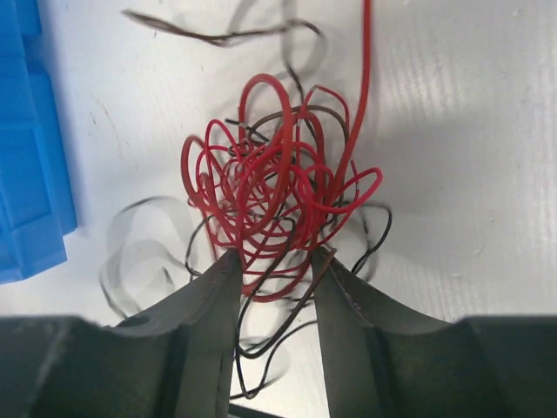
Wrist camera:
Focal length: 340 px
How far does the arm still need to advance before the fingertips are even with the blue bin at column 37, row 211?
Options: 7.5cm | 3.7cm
7.5cm

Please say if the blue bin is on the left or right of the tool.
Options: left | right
left

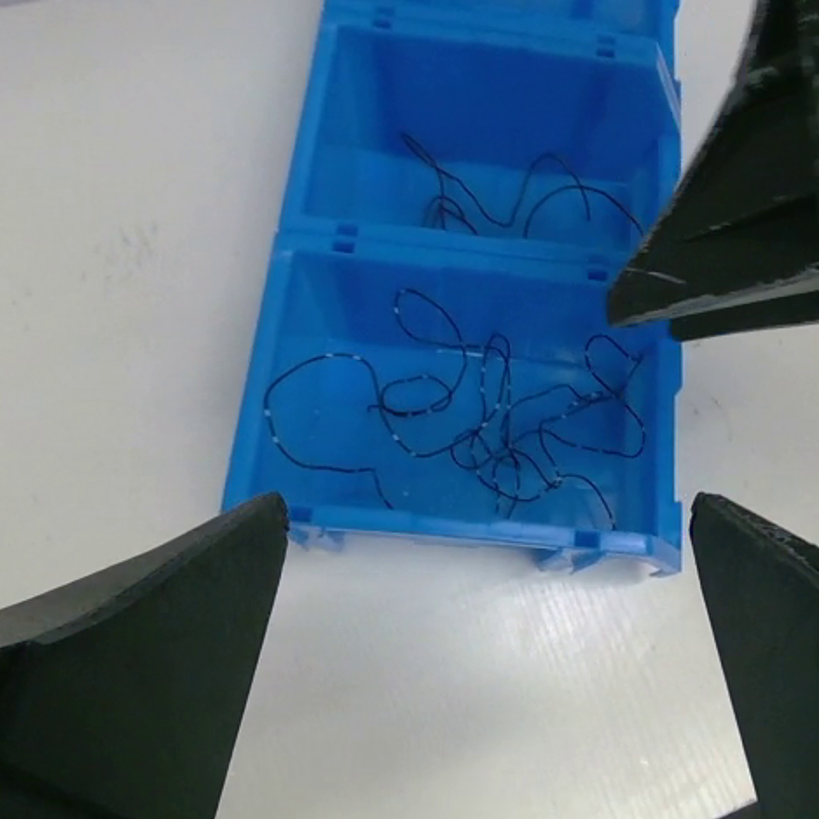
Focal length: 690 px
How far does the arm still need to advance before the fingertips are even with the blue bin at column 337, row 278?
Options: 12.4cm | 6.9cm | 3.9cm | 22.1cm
22.1cm

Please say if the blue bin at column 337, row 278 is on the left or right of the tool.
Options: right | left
left

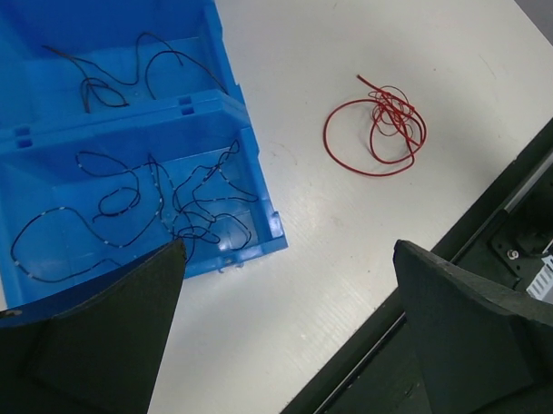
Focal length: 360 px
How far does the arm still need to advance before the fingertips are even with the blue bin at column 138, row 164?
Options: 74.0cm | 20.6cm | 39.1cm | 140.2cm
20.6cm

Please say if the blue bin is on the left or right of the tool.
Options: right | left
left

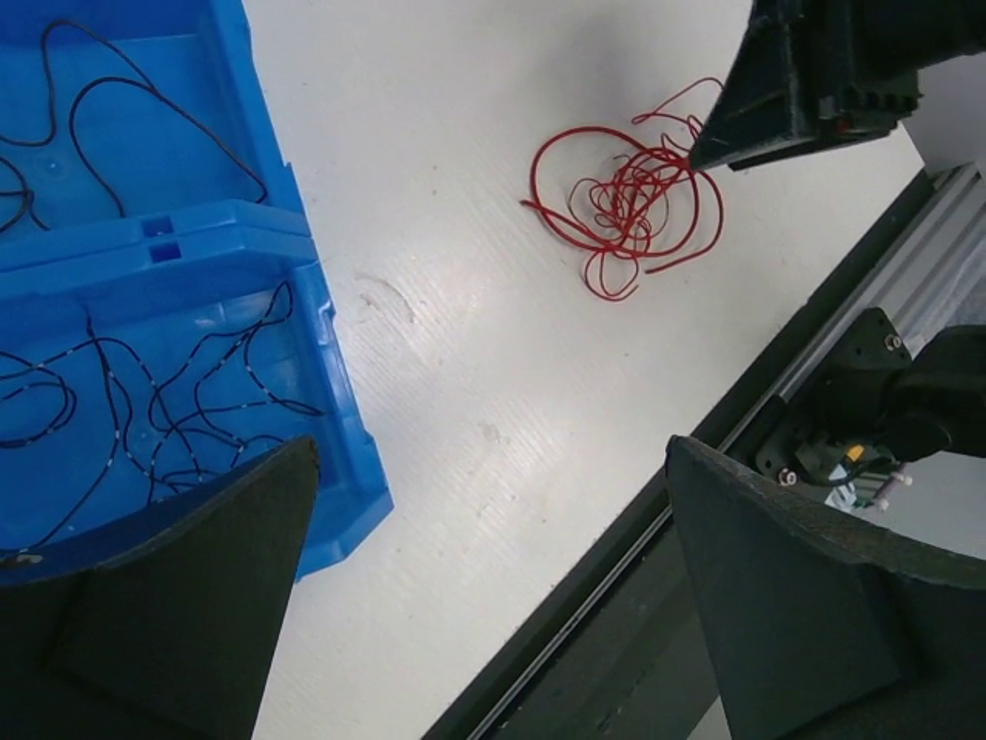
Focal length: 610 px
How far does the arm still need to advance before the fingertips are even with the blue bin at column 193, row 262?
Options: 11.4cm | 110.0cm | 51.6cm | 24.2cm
11.4cm

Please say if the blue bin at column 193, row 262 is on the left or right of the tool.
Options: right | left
left

